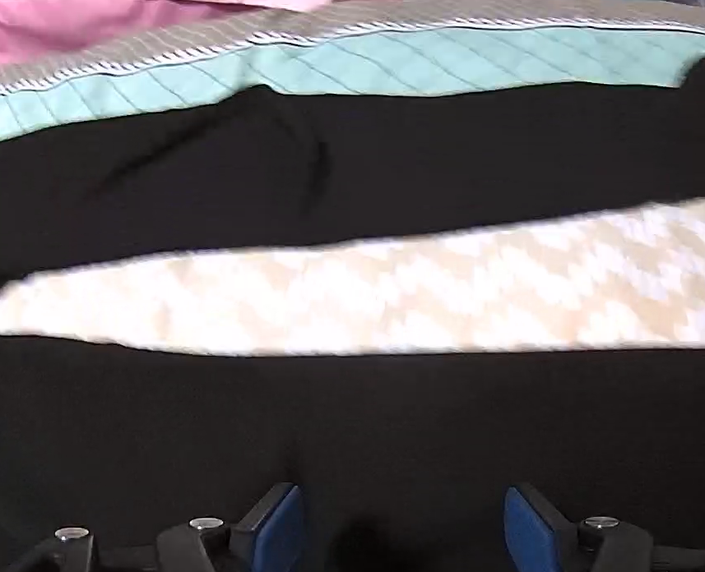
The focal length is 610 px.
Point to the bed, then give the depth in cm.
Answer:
(473, 274), 25.4 cm

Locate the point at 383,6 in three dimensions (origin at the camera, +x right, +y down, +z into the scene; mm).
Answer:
(20, -215, 438)

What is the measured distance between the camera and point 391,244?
275 millimetres

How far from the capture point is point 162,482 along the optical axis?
19.1cm

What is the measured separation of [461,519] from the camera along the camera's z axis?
17.3 centimetres

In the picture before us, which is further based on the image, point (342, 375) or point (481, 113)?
point (481, 113)

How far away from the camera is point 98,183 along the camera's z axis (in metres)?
0.346

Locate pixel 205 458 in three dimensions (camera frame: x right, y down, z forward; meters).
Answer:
(-0.050, 0.056, 0.195)

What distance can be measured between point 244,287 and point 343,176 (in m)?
0.080

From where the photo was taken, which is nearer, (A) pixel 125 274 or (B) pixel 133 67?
(A) pixel 125 274

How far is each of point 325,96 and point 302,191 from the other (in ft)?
0.266

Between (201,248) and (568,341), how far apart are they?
0.177 meters

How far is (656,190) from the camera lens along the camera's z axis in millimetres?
270

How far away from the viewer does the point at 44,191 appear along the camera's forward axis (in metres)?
0.353

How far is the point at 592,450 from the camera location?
0.179m

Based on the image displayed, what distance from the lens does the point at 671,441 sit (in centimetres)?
17.6

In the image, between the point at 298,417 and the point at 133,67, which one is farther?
the point at 133,67

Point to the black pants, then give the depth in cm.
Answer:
(391,406), 20.0 cm

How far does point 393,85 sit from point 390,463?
25.0cm
